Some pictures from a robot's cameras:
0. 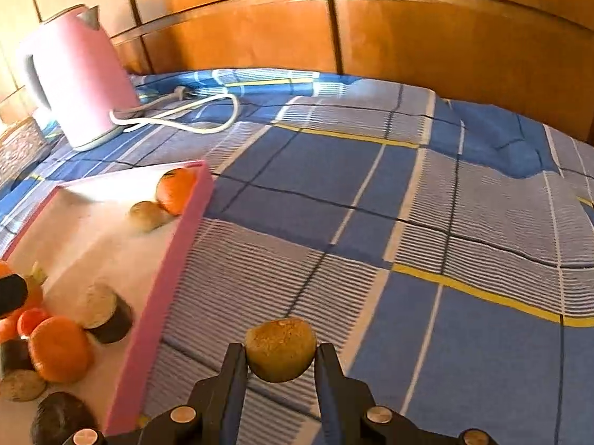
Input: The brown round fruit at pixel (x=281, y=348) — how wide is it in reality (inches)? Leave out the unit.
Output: 1.0
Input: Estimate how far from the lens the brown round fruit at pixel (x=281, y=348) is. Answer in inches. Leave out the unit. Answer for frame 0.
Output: 4.3
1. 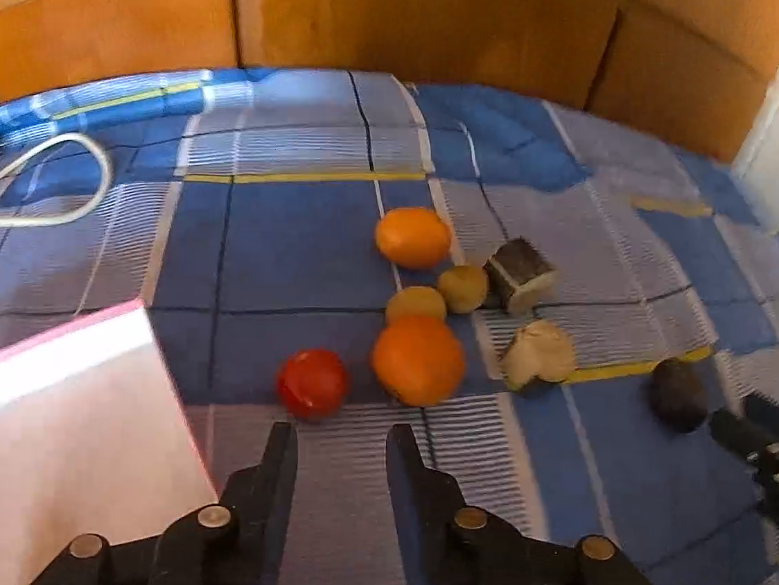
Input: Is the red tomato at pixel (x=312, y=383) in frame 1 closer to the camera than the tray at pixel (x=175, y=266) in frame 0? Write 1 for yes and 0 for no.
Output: 1
